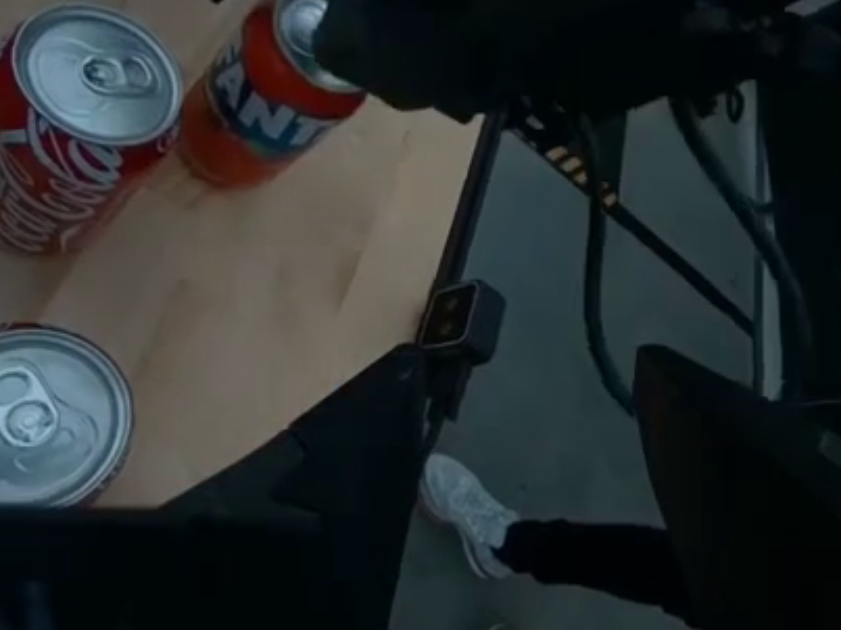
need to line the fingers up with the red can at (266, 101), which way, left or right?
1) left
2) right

1)

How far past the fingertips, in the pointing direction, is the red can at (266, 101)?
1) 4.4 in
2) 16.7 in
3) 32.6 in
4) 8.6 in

4)

